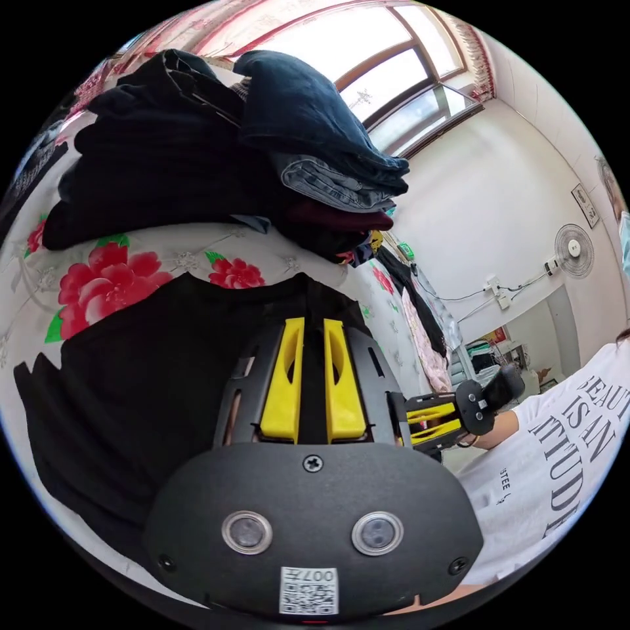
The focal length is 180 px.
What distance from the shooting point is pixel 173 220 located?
0.553ft

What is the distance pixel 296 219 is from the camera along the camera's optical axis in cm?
28.8

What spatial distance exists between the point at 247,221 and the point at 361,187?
0.207 meters

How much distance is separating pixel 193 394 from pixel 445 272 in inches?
72.10

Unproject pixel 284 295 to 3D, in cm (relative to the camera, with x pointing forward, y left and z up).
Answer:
(24.4, 4.5, 3.4)

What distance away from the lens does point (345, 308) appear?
311 mm

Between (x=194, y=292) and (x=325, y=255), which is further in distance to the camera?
(x=325, y=255)

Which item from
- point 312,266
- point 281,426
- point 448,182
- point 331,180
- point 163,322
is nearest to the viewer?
point 281,426

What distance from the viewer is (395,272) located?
76.3 centimetres

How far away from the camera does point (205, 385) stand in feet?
0.441

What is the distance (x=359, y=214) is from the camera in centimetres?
33.3

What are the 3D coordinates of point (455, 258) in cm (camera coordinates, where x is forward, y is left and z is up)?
(129.4, -120.2, 53.9)

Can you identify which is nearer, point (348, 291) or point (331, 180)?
point (331, 180)

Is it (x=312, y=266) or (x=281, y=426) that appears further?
(x=312, y=266)

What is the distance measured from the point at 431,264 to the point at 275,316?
172.2cm

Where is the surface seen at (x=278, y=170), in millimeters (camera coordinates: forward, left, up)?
(181, 49, 185)

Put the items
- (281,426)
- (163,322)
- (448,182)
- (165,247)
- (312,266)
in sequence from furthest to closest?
(448,182) → (312,266) → (165,247) → (163,322) → (281,426)

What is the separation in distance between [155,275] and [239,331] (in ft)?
0.359

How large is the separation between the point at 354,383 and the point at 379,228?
40.7 centimetres

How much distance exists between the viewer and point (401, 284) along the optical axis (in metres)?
0.752

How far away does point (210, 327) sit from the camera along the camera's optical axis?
6.35 inches

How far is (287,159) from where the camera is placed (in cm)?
16.9

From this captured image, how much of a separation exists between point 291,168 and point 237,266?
14.3 cm
